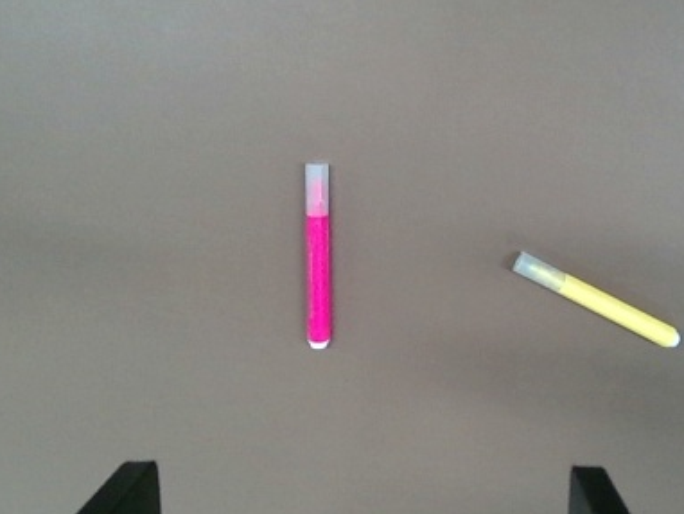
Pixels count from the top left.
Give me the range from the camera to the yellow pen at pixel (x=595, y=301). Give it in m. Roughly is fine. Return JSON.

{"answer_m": 0.48}

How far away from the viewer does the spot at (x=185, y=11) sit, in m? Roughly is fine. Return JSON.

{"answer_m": 0.46}

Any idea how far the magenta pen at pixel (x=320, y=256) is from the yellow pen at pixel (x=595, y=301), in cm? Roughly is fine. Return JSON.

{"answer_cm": 20}

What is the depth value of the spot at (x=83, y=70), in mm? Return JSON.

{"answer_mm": 478}

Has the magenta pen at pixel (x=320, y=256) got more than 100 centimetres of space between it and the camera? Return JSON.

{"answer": false}

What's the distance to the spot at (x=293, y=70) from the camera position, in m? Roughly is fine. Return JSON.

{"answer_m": 0.46}

